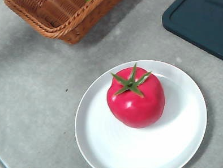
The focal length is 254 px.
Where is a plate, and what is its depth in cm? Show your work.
Pixel: (115, 151)
Edges: (75, 122), (206, 122)
Size in the image = 206 - 75 = 131 px
Physical size ~ 18.5 cm
Distance from the camera = focal length * physical size / size in the image = 254 * 18.5 / 131 = 35.9 cm
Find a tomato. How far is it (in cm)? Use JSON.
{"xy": [136, 97], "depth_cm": 31.5}
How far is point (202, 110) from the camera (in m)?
0.339
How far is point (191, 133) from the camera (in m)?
0.338
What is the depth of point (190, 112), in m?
0.352
